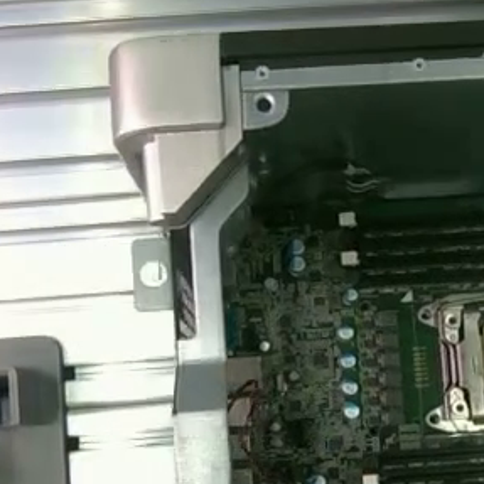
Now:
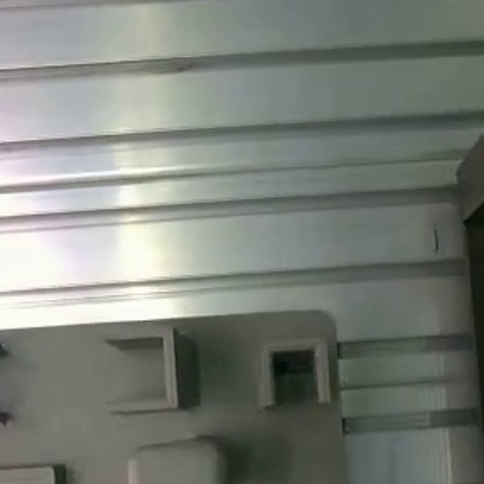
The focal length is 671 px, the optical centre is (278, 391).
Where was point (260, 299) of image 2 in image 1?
out of view
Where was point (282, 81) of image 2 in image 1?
[18, 121]
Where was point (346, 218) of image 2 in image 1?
[74, 249]
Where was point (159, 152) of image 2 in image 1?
out of view
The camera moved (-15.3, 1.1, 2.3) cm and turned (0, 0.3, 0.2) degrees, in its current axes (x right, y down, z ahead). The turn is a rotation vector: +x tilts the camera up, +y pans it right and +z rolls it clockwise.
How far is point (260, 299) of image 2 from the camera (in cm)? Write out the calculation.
Same point in image 1: out of view, so can't triangulate
Depth ≈ 35.0 cm
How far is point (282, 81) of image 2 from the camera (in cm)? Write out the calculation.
Same point in image 1: (18, 121)
Lens distortion: small
With the camera's turn undone = (18, 121) rotated by (0, -0.3, -0.2) degrees = (13, 121)
Shift in x = 13 - 282 = -269 px
Pixels from centre = 13 - 278 = -265 px
Depth = (focal length × move right - pixels from centre × move ahead) / shift = (671 × (-15.3) - (-265) × 2.3) / (-269) = (-10266.3 - (-609.5)) / (-269) = -9656.8 / (-269) = 35.9 cm
